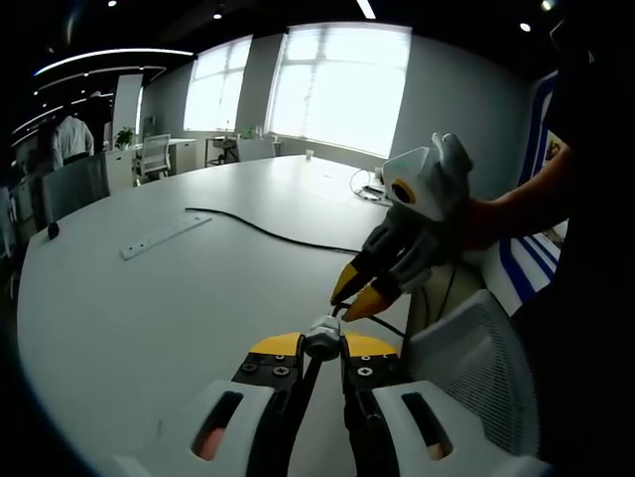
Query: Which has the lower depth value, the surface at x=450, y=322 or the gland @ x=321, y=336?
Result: the gland @ x=321, y=336
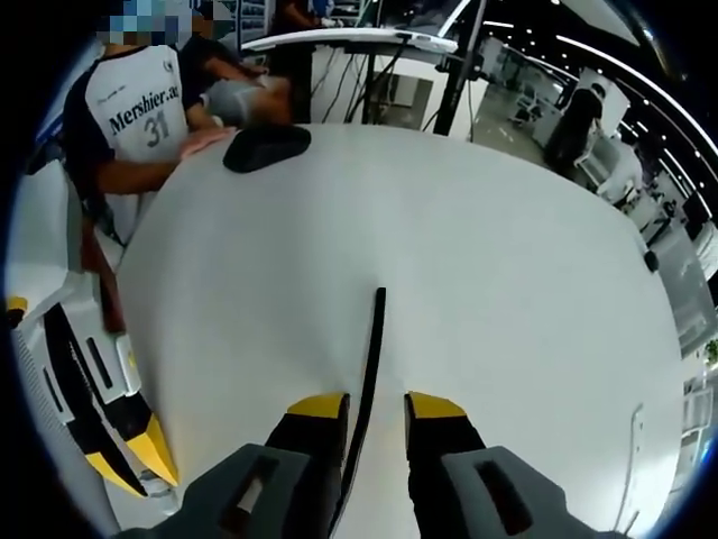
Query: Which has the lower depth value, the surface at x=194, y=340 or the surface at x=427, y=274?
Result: the surface at x=194, y=340
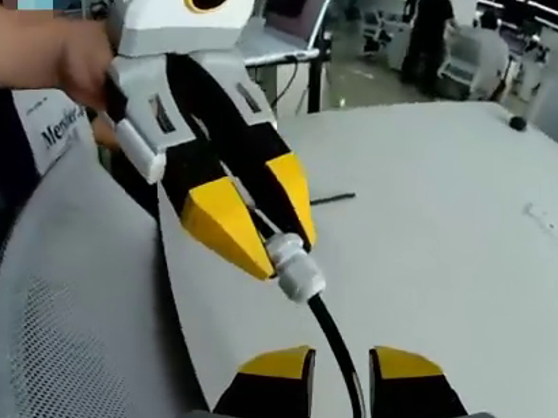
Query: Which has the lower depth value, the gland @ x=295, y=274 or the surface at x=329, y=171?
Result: the gland @ x=295, y=274
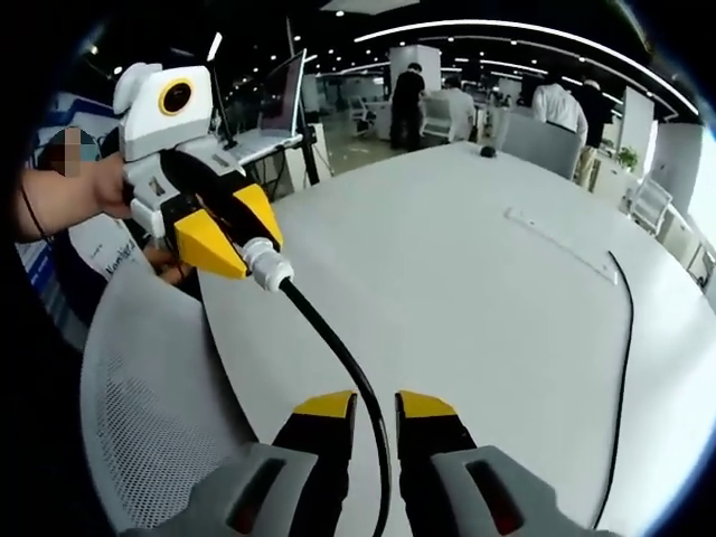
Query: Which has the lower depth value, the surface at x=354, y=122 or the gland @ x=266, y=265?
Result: the gland @ x=266, y=265
